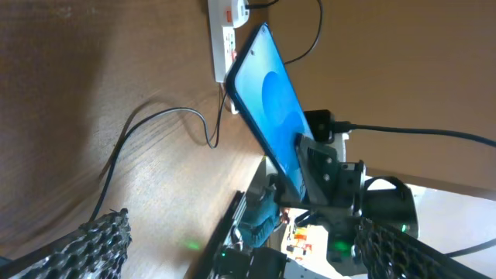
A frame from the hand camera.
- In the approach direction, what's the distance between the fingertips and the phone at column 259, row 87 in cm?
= 11.1
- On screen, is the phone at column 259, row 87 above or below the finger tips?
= above
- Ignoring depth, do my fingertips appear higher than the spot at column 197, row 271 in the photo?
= yes
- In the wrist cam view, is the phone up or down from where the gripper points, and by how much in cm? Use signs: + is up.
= +2.5
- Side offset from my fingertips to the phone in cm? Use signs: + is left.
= -0.9
